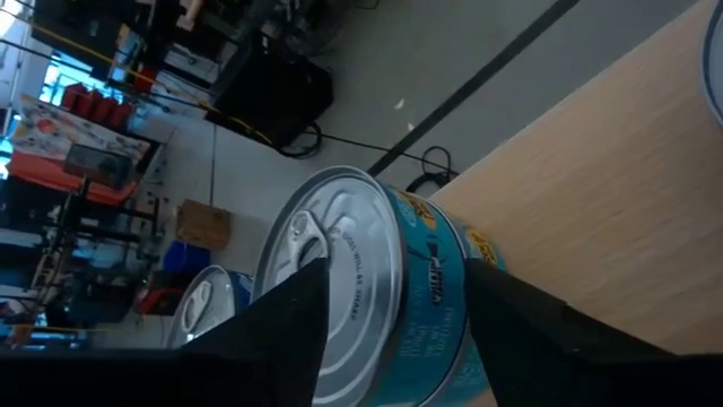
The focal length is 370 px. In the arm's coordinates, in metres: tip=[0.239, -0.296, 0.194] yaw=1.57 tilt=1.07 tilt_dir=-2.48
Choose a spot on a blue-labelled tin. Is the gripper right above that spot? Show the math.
Blue-labelled tin: pixel (353, 221)
Spot straight below the gripper: (400, 268)
Gap right in the image ≈ -0.014 m
Gap up in the image ≈ 0.017 m
Image right, in the arm's axes = (cos(yaw), sin(yaw)) = (cos(1.57), sin(1.57)) = (0.001, 1.000)
Image up, in the arm's axes = (-sin(yaw), cos(yaw)) = (-1.000, 0.001)
Move = gap right × image right + gap up × image up = -0.014 × (0.001, 1.000) + 0.017 × (-1.000, 0.001) = (-0.017, -0.014) m
New position = tip + move = (0.239, -0.296) + (-0.017, -0.014) = (0.222, -0.310) m
Distance to move = √((-0.017)² + (-0.014)²) = 0.022 m
Lined up (within 0.02 m)? 0.022 ≥ 0.02, so no
